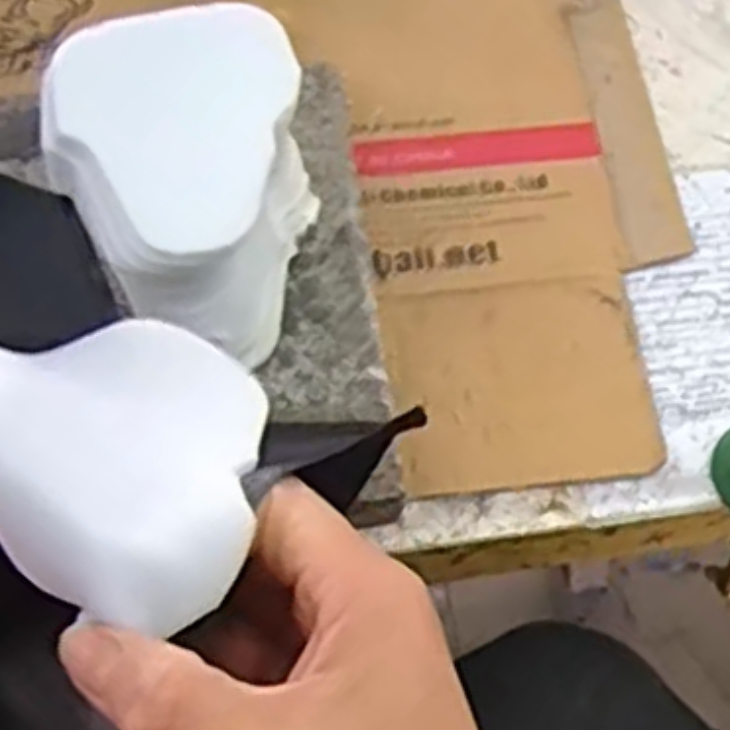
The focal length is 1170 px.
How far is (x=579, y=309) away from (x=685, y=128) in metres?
0.158

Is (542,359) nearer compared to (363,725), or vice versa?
(363,725)

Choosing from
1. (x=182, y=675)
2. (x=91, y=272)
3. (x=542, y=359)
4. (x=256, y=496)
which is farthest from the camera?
(x=542, y=359)

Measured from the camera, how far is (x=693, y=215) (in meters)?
0.642

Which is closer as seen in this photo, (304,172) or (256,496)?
(256,496)

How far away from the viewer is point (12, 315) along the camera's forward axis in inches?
13.24

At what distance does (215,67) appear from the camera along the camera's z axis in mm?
563

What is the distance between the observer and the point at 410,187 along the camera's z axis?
2.196 feet

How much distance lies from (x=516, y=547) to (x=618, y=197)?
22.0 cm

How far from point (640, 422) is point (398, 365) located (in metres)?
0.125

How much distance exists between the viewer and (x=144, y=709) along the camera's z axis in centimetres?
26.6

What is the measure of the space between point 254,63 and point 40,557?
1.110ft

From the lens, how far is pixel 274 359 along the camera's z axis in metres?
0.574

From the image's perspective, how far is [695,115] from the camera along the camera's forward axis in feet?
2.286

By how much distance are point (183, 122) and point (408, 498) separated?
0.206m

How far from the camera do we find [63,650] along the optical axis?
0.283 m

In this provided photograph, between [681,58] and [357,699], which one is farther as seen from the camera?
[681,58]

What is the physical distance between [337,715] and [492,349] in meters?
0.344

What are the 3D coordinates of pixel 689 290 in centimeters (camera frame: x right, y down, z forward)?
(17.4, -4.0, 61.3)

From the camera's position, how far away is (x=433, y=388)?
58.7 cm

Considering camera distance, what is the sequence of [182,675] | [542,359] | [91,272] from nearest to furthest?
[182,675] < [91,272] < [542,359]

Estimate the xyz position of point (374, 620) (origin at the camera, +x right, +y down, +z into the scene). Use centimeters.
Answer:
(0.3, 6.3, 28.7)

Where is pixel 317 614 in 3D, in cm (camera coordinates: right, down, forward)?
(-1.1, 6.2, 29.1)
